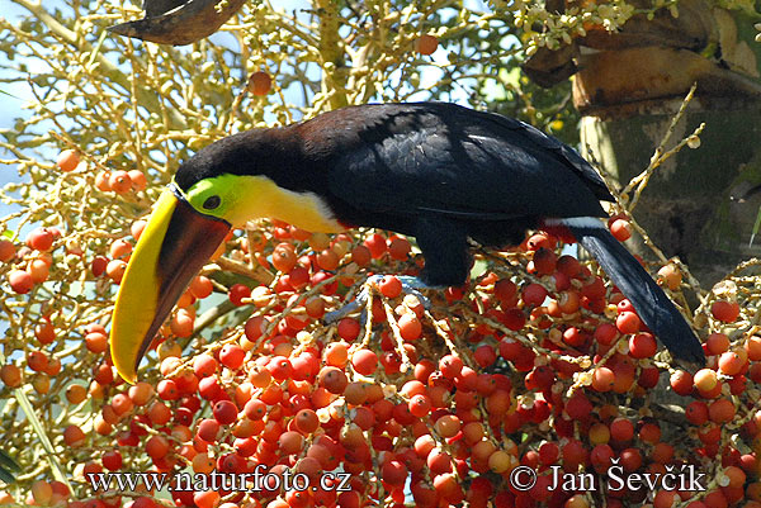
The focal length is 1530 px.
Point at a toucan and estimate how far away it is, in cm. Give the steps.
Position in the image: (390, 194)
Opposite edges: (156, 209), (608, 199)
Size in pixels = sqrt((608 - 156)^2 + (209 - 199)^2) = 452 px
True size: about 35.5 cm
Depth = focal length * true size / size in pixels = 1530 * 35.5 / 452 = 120.2 cm
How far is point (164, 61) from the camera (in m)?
1.234
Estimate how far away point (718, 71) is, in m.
1.219
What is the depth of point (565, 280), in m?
1.060
